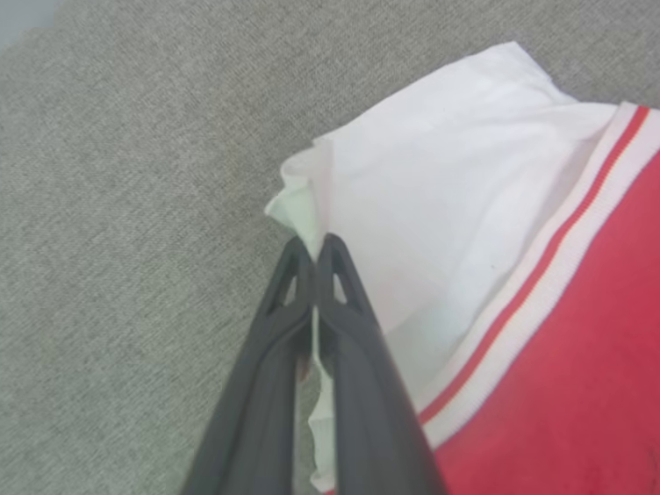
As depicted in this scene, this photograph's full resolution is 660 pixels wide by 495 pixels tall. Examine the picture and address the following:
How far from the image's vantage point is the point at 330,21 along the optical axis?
163mm

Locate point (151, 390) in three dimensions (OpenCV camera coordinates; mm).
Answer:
(-62, 50, 151)

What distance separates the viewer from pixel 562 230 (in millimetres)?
155

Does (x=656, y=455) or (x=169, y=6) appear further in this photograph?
(x=169, y=6)

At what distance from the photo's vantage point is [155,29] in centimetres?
16.9

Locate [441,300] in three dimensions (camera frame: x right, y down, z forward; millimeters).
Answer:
(42, 20, 160)

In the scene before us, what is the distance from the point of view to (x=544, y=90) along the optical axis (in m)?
0.160

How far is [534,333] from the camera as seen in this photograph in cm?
15.2

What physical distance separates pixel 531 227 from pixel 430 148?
0.159 feet

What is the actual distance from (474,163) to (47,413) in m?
0.180

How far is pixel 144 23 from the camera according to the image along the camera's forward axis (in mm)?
170

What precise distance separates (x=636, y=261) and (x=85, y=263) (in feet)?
0.663

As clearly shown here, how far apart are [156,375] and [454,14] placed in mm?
175

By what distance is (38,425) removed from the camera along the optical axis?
0.152 meters

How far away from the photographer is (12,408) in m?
0.153

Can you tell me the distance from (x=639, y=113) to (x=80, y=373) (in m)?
0.225

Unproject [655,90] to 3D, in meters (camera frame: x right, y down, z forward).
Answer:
(0.124, -0.060, 0.154)

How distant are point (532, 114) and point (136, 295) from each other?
16.4 centimetres

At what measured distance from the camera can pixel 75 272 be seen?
6.19 inches

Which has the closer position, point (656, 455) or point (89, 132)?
point (656, 455)
